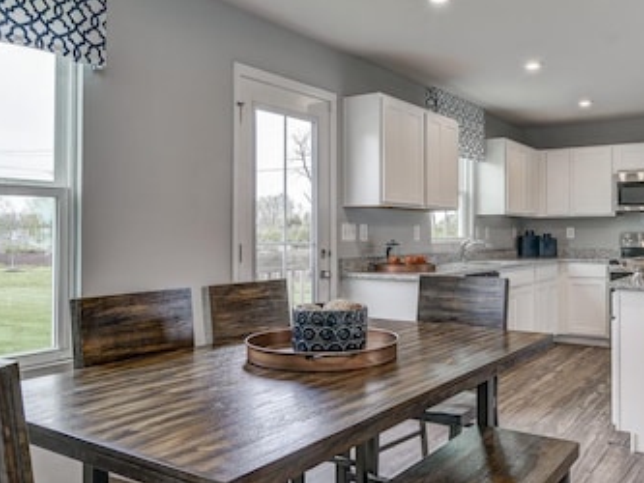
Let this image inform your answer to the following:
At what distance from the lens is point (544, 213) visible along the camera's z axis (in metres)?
6.41

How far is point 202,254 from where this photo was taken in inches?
126

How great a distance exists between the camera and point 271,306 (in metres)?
2.57

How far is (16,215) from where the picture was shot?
2589 mm

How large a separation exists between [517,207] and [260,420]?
5182 millimetres

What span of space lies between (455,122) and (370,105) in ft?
3.80

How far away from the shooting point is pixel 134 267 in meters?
2.91

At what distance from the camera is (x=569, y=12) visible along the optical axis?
3.20m

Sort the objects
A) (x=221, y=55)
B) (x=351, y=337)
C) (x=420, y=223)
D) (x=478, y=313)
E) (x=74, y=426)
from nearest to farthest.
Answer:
(x=74, y=426) → (x=351, y=337) → (x=478, y=313) → (x=221, y=55) → (x=420, y=223)

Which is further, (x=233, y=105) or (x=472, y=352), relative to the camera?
(x=233, y=105)

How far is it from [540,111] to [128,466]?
18.8 ft

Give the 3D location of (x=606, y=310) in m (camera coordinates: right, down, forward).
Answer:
(2.80, 0.67, 5.64)

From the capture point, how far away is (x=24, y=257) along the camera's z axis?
2.61 m

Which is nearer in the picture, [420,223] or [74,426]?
[74,426]

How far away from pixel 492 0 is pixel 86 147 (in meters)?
2.14

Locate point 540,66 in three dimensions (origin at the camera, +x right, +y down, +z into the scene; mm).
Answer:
(1648, -1316, 4309)

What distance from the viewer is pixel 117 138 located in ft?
9.30

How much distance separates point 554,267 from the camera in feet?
19.1

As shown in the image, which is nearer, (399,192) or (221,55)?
(221,55)

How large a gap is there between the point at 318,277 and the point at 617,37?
8.06 ft

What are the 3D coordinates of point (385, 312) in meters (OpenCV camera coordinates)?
(0.44, 0.46, 3.97)

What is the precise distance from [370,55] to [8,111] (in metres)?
2.40

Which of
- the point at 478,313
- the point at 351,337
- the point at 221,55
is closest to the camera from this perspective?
the point at 351,337
